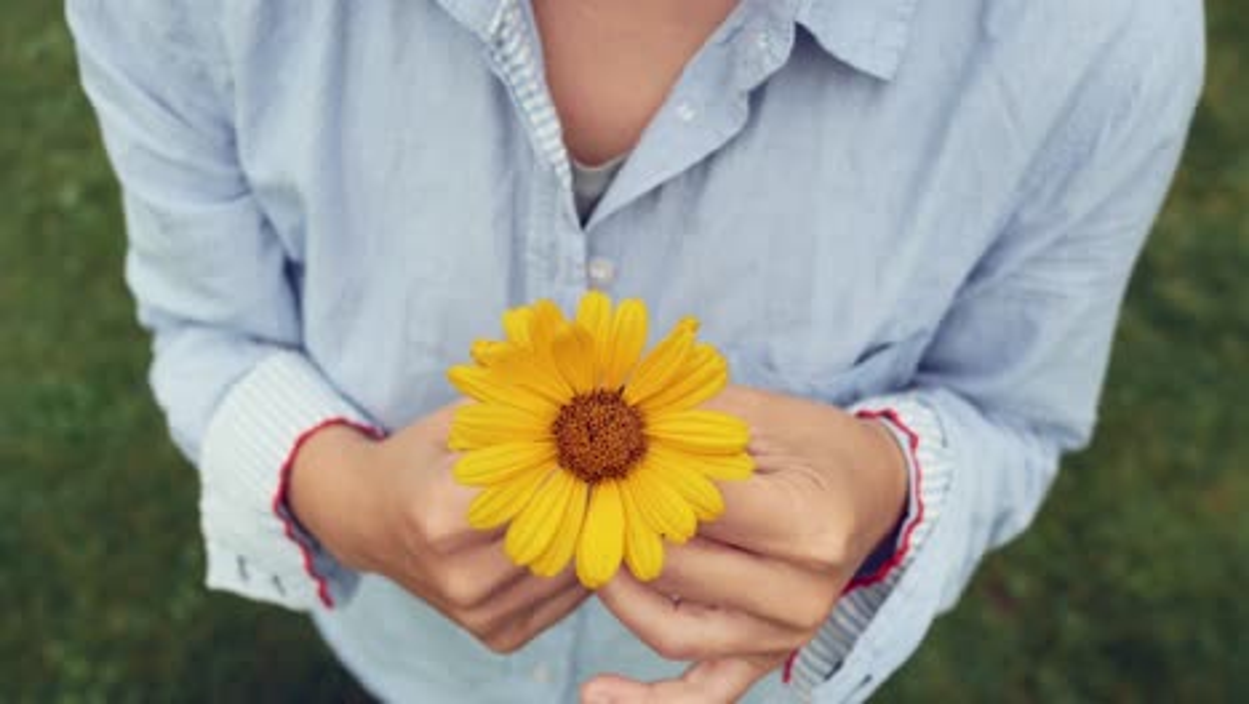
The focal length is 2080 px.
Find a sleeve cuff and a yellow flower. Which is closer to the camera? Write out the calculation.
Sleeve cuff: pixel (908, 537), depth ≈ 69.0 cm
Yellow flower: pixel (593, 438), depth ≈ 58.3 cm
Comparison: 58.3 < 69.0
Closer: yellow flower
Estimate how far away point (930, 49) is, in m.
0.639
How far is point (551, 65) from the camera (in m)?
0.662
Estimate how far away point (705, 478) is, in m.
0.583
